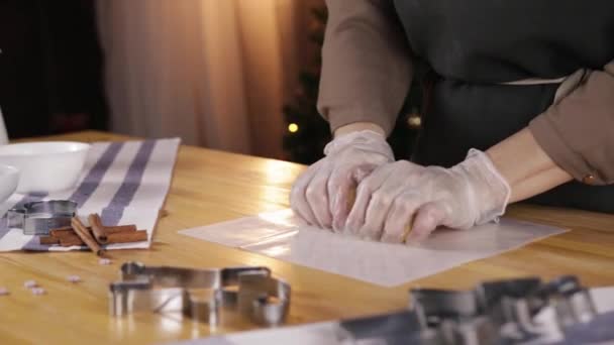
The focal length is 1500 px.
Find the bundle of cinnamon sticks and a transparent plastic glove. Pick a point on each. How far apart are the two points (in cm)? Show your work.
Bundle of cinnamon sticks: pixel (94, 234), depth ≈ 123.8 cm
Transparent plastic glove: pixel (427, 200), depth ≈ 124.2 cm
Gap across the image ≈ 27.6 cm
Depth gap = 124.2 - 123.8 = 0.4 cm
Distance = √(gap across the image² + depth gap²) = √(27.6² + 0.4²) = 27.6 cm
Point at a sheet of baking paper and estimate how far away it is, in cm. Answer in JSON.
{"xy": [368, 252], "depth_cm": 120.5}
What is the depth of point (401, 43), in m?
1.563
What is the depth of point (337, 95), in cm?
150.4
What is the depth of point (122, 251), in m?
1.216
